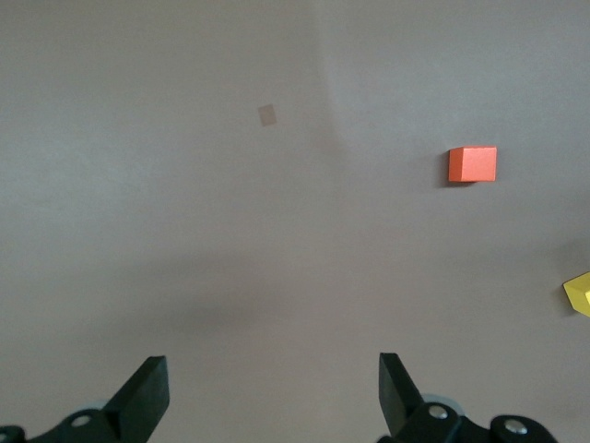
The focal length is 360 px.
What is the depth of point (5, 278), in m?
0.586
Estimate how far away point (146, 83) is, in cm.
54.1
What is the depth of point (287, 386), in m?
0.602
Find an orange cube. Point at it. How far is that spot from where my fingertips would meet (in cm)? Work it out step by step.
Where the fingertips would meet: at (275, 360), depth ≈ 16.4 cm
Orange cube: at (473, 165), depth ≈ 50.2 cm
Ahead = object depth - fingertip depth = 50.2 - 16.4 = 33.8 cm
Right of the fingertips ≈ 25.8 cm
Down from the fingertips ≈ -14.7 cm
Distance = √(ahead² + right² + down²) = √(33.8² + 25.8² + (-14.7)²) = 45.0 cm
